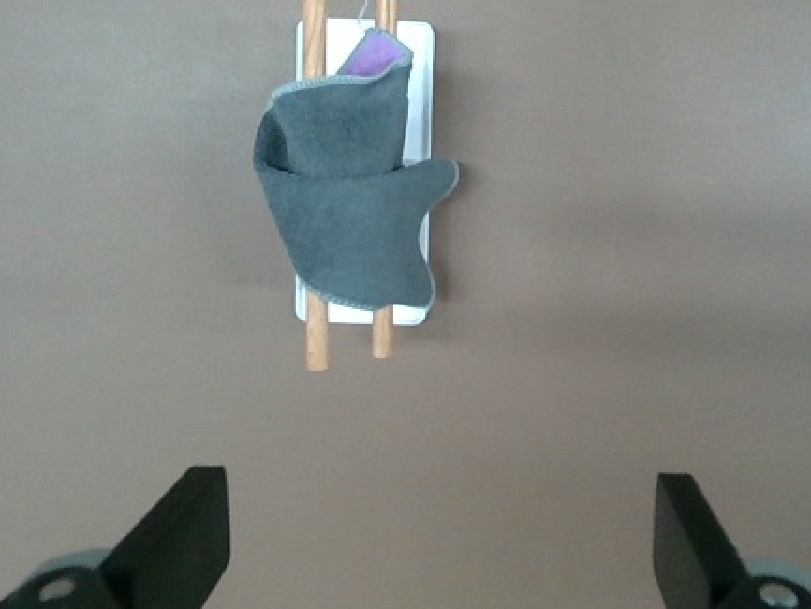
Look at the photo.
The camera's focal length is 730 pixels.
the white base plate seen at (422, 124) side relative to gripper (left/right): Left.
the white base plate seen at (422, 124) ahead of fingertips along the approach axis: 425 millimeters.
